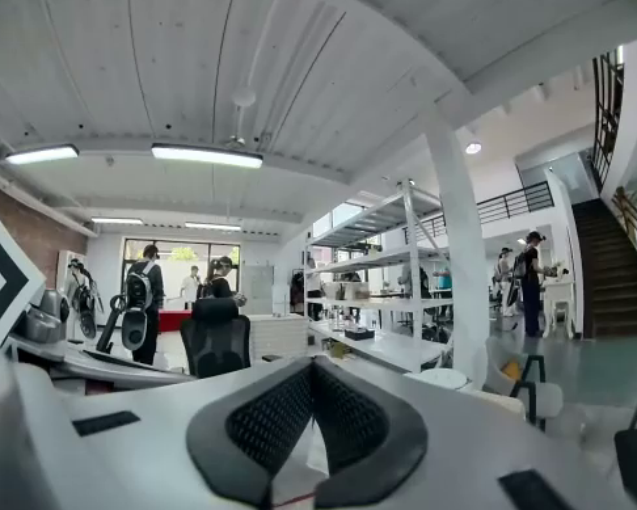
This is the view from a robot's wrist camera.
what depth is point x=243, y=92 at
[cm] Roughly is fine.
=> ~122 centimetres
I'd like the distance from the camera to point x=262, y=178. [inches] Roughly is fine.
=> ~117 inches
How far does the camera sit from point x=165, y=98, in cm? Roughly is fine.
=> ~131 centimetres
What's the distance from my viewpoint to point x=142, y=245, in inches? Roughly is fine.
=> ~160 inches
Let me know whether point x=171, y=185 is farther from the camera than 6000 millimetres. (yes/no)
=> no
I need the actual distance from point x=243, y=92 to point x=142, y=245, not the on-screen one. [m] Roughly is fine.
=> ~4.96 metres
